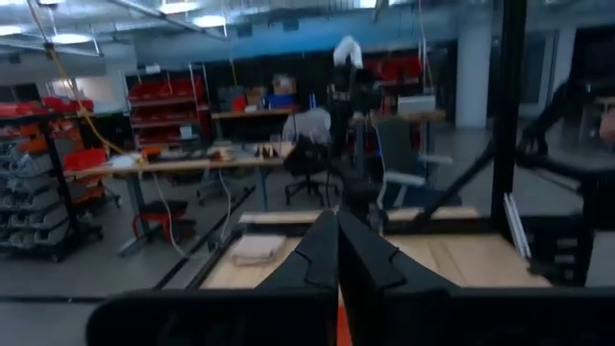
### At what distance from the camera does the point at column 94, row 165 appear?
Around 2.84 metres.

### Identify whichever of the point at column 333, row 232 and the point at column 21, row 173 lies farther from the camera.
The farther one is the point at column 21, row 173.

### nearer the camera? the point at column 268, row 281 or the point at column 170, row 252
The point at column 268, row 281 is closer to the camera.

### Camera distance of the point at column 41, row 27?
4.73 metres from the camera.

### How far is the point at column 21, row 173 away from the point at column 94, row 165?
I get 0.60 metres.

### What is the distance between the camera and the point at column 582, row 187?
I'd estimate 0.77 metres.

